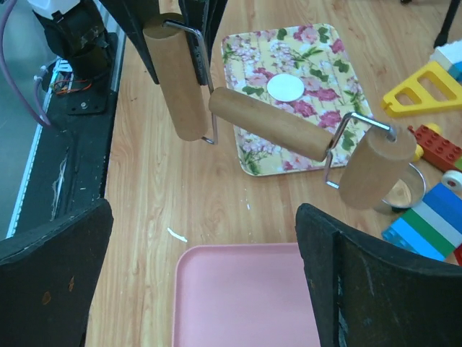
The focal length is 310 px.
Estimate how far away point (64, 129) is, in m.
0.520
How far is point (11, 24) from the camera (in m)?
0.663
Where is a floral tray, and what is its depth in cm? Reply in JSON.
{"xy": [299, 50], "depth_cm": 56.2}
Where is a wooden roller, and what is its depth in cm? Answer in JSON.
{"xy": [380, 159], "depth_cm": 16.3}
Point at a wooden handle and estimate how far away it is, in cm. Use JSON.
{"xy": [165, 37], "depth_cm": 19.7}
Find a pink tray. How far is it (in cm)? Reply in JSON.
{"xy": [242, 303], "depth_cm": 37.8}
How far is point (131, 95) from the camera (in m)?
0.548
